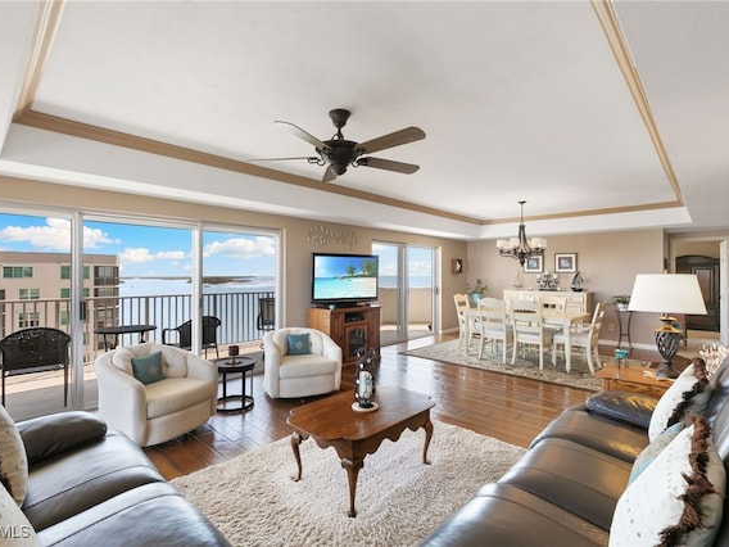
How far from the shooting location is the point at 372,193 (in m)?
5.65

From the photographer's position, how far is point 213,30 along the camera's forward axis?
1.83m

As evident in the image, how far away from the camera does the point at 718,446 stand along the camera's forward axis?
133 cm

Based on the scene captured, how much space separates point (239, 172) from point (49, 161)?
64.9 inches

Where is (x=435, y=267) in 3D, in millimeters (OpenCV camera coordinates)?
(1563, -128, 8489)

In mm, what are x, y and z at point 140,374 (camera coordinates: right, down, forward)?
(-1837, 825, 3065)

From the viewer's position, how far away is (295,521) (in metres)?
2.03

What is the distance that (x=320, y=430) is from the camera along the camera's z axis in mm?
2186

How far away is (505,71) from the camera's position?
7.41ft

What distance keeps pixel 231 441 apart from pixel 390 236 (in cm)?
484

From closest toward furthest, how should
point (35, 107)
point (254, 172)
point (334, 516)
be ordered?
point (334, 516), point (35, 107), point (254, 172)

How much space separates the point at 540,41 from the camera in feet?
6.47

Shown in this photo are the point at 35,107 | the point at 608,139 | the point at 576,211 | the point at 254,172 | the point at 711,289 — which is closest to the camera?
the point at 35,107

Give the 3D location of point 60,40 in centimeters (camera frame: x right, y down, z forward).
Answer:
(-153, -118, 187)

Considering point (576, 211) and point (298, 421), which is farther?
point (576, 211)

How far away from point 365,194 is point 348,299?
5.38ft

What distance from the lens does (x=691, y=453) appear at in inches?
42.1

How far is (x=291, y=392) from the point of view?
3.84 meters

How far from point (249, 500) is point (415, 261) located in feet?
21.2

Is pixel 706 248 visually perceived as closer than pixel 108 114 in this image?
No

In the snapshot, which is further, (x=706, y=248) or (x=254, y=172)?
(x=706, y=248)

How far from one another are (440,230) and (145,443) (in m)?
5.77

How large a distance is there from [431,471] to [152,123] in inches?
131
